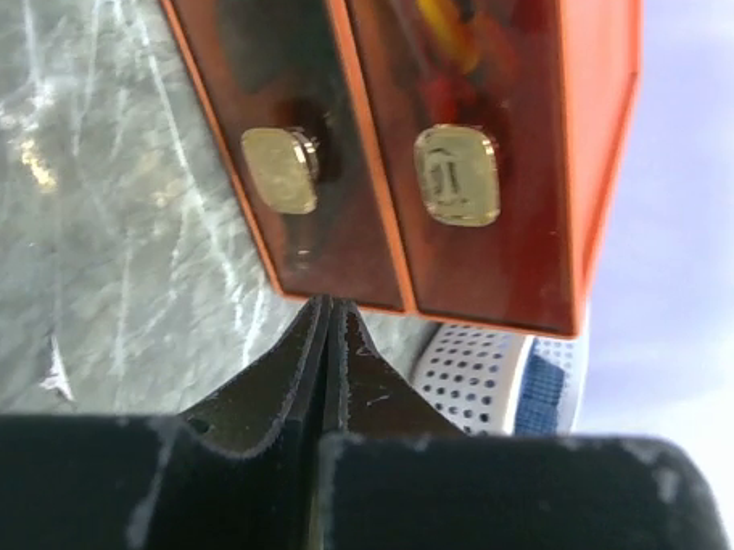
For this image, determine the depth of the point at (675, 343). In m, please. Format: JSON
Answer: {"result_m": 0.764}
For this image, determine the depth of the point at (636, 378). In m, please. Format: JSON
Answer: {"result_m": 0.804}
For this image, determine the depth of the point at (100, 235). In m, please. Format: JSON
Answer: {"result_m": 0.222}
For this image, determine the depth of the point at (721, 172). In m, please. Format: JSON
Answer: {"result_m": 0.666}
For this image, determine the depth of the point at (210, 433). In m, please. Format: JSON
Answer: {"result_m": 0.074}
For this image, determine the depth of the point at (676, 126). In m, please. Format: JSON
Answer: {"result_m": 0.666}
